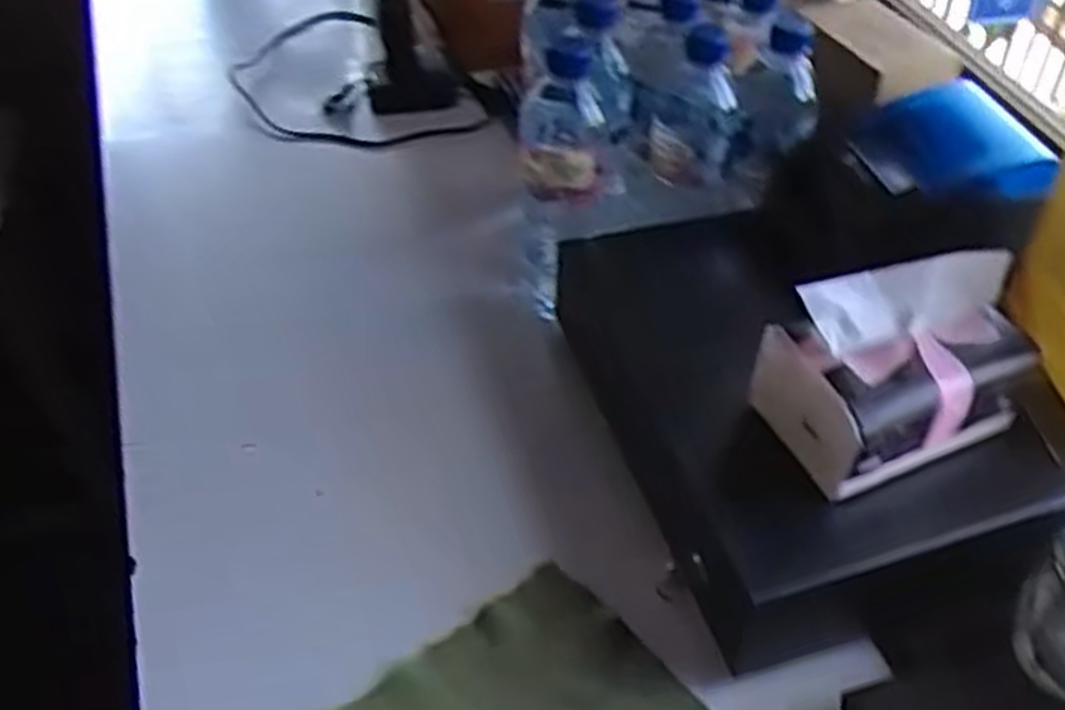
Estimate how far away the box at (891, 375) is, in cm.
60.5
